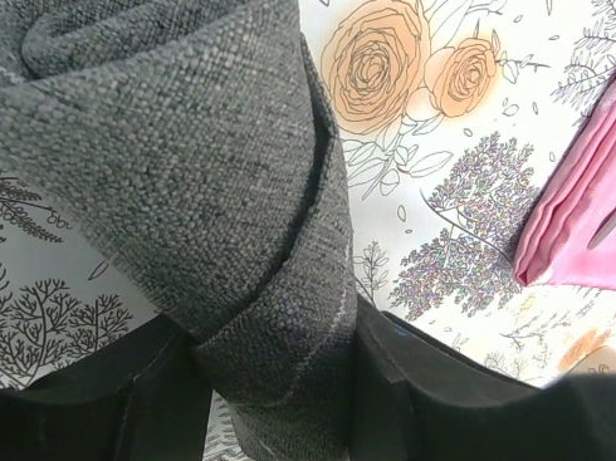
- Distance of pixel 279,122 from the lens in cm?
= 9.0
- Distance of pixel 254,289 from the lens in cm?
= 9.9
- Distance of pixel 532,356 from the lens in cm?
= 35.6
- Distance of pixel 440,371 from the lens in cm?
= 8.2
